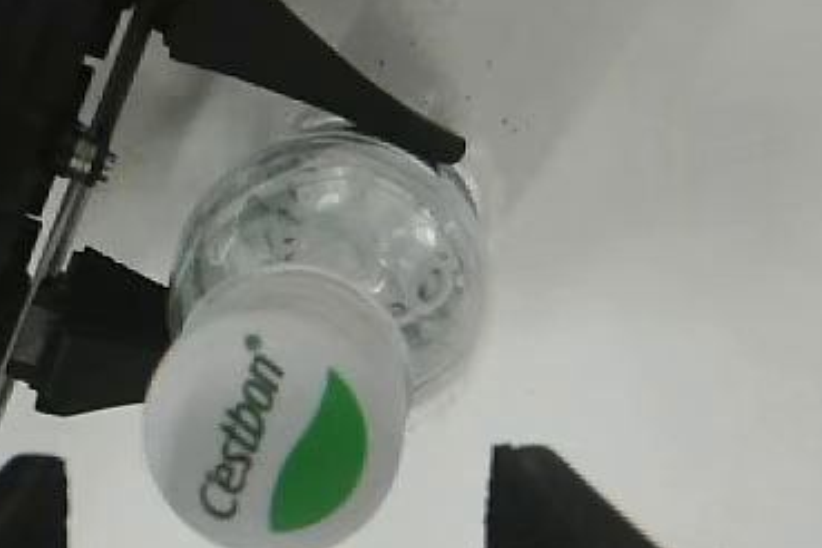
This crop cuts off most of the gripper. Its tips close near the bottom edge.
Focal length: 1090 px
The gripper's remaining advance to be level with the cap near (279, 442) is 0.4 in.
